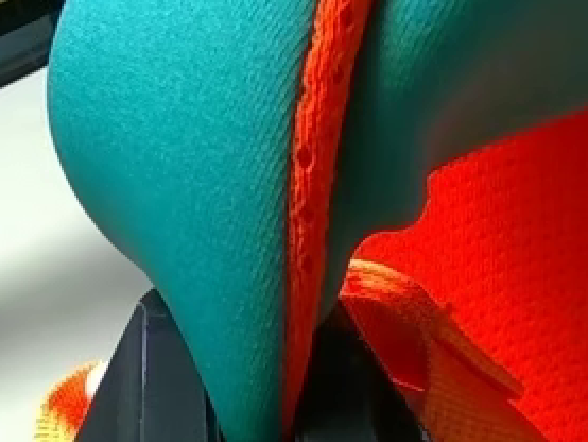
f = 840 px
### Give me the range from the camera to point [119, 54]. Report lengths in mm. No need to be exact. Number only.
87

### distance from camera to point [234, 143]? Report lengths in mm. No need to be exact. Number only.
82

### Along the viewing direction, how far away is point [372, 173]? Report lengths in mm. No need to be exact. Number only.
84

### What is the true 3D distance from point [162, 200] to point [85, 30]? Report lengths in mm. No need to be exact. Number only.
21

### Now find how far point [206, 438] is from point [402, 43]. Report lengths in mm. No need to be exact. Number only.
43

### Point [162, 200] — depth? Report lengths in mm. No need to be exact. Number only.
89

